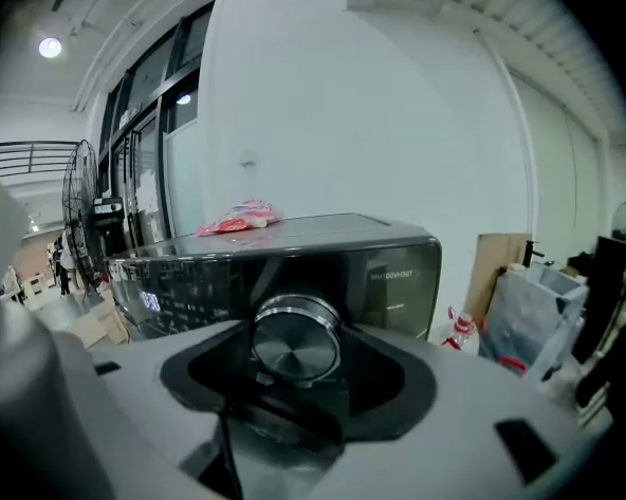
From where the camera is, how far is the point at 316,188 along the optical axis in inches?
31.74

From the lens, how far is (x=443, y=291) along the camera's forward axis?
820 mm

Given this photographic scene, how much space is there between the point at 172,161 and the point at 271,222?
1.873m

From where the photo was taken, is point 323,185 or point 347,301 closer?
point 347,301

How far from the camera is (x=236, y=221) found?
1.055ft

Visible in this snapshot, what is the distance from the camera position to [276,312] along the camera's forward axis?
0.262 feet

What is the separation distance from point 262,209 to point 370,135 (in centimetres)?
70.3

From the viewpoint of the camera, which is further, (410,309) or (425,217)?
(425,217)

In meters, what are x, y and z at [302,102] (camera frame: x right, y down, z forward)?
(-0.038, -0.812, 0.683)

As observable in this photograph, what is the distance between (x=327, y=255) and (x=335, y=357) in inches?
2.35

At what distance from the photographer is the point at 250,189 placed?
860 millimetres

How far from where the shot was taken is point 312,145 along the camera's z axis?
747 millimetres

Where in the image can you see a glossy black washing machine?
(390, 269)

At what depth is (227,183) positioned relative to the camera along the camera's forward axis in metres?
0.867

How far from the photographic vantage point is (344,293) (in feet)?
0.313

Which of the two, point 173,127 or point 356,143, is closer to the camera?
point 356,143

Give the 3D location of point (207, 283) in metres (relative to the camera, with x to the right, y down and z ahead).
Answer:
(-0.079, 0.026, 0.104)

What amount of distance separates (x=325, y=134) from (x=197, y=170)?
4.164 ft

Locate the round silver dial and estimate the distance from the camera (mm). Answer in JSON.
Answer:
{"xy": [297, 343], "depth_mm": 81}
